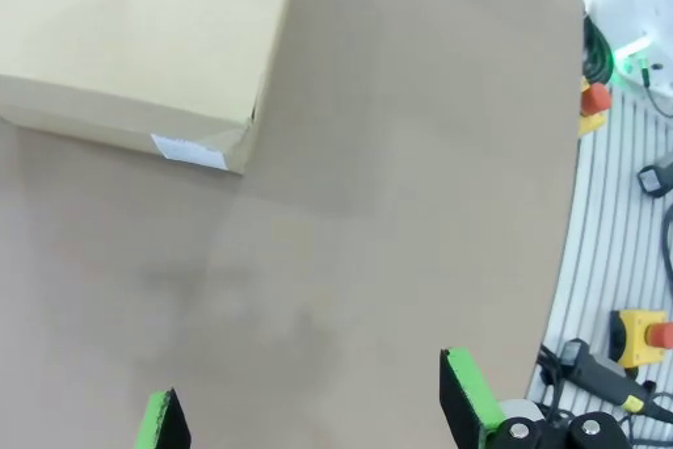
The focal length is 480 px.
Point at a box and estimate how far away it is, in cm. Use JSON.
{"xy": [121, 24], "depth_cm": 27.2}
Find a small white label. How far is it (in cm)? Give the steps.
Location: (173, 149)
Edges: (155, 145), (223, 158)
Span in the image = sqrt((223 - 155)**2 + (158 - 145)**2) = 69 px
True span ~ 5.4 cm
Depth = focal length * true span / span in the image = 480 * 5.4 / 69 = 37.6 cm
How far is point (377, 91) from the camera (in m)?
0.413
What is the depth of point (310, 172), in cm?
39.7
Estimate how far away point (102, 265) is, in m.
0.369
